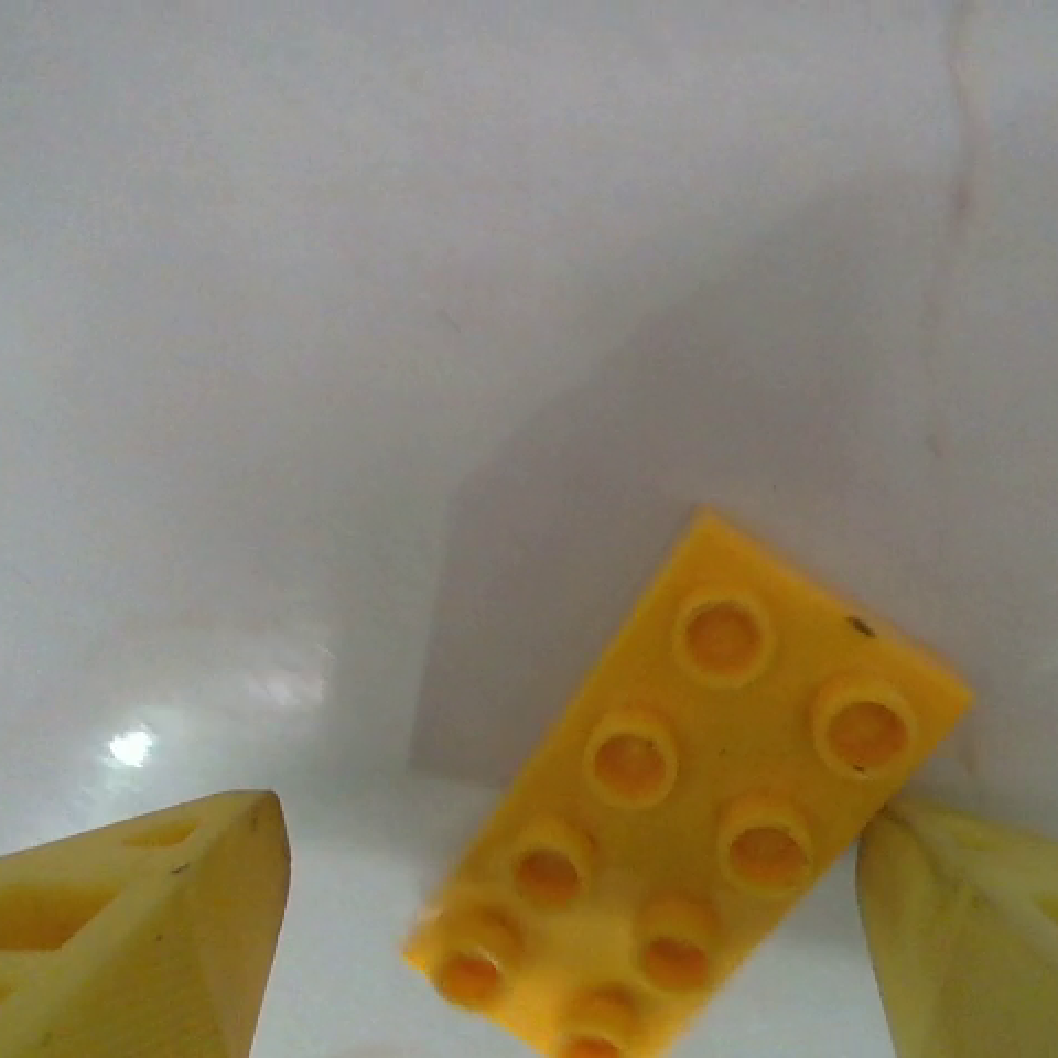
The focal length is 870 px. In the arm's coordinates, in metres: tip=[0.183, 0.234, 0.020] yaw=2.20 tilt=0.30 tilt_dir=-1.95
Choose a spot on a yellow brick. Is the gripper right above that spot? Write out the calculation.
Yellow brick: at (688, 794)
Going straight down, the gripper lands at: (574, 838)
Gap right in the image ~ 0.013 m
Gap up in the image ~ 0.007 m
Image right, in the arm's axes = (cos(yaw), sin(yaw)) = (cos(2.20), sin(2.20)) = (-0.589, 0.808)
Image up, in the arm's axes = (-sin(yaw), cos(yaw)) = (-0.808, -0.589)
Move = gap right * image right + gap up * image up = 0.013 * (-0.589, 0.808) + 0.007 * (-0.808, -0.589) = (-0.013, 0.006) m
New position = tip + move = (0.183, 0.234) + (-0.013, 0.006) = (0.170, 0.240) m
Length of the move = sqrt((-0.013)**2 + 0.006**2) = 0.014 m
Lined up (within 0.02 m)? 0.014 < 0.02, so yes
